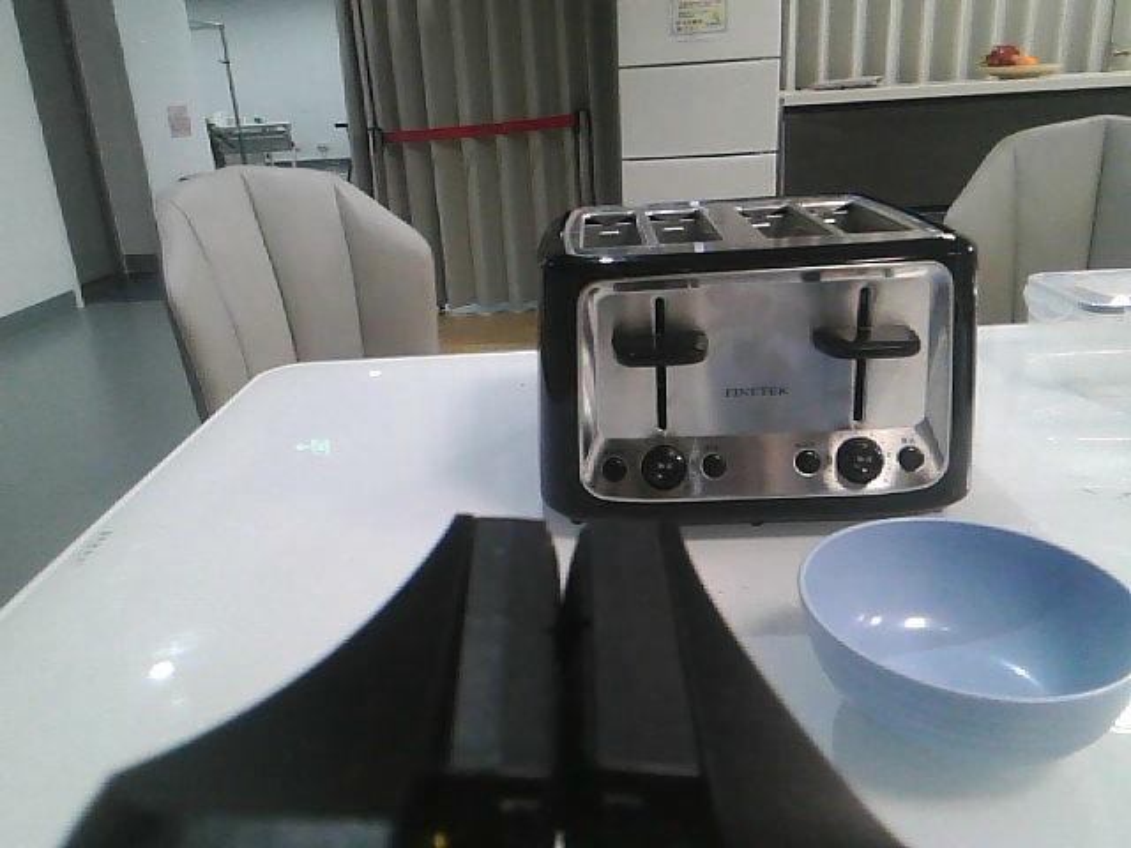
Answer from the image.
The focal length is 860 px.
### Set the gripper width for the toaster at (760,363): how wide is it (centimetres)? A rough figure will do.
I'd estimate 25 centimetres.

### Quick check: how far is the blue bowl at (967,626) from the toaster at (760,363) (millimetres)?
Around 174 millimetres, point to point.

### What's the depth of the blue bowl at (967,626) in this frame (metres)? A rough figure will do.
0.41 metres from the camera.

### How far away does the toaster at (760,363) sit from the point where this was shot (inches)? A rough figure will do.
It's 20 inches away.

